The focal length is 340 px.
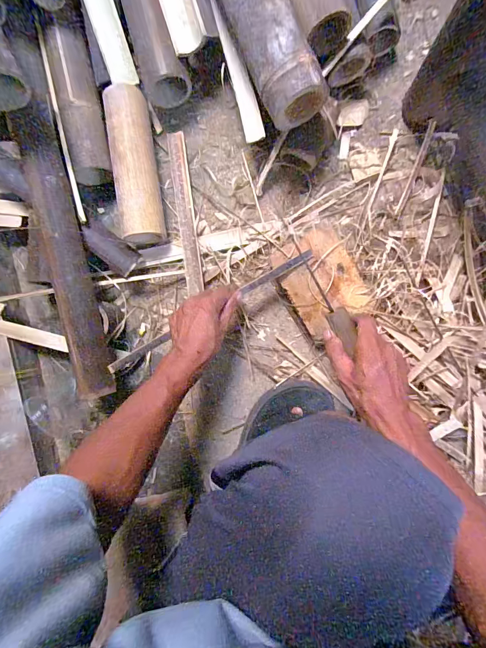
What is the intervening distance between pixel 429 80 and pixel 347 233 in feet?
0.75

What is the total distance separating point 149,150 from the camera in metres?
0.56

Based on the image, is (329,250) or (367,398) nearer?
(367,398)

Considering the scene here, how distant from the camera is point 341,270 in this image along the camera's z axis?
534mm

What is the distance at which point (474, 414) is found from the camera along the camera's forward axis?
20.37 inches

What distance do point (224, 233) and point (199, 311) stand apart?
0.586 feet

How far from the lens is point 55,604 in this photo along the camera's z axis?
19.5 centimetres

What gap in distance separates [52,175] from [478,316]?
0.67m

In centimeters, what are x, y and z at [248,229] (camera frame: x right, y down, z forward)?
(1.0, -16.0, 57.4)

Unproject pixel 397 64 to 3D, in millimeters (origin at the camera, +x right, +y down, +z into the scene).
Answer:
(249, -416, 547)

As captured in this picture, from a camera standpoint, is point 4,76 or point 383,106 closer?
point 4,76

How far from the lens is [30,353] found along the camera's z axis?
1.948 ft

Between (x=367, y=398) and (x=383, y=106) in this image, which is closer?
(x=367, y=398)

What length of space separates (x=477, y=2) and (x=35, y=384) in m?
0.82

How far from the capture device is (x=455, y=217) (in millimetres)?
536

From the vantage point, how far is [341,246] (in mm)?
532

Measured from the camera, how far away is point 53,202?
511 mm

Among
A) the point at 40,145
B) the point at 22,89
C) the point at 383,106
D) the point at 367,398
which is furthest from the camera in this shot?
the point at 383,106

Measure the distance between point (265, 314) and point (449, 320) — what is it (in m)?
0.28

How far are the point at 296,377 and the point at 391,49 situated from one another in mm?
549

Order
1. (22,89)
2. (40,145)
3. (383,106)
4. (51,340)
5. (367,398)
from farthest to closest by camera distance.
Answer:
(51,340) > (383,106) > (40,145) > (22,89) > (367,398)

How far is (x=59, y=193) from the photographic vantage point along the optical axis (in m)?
0.51

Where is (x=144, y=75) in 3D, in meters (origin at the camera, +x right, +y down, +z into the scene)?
(-0.157, -0.398, 0.546)
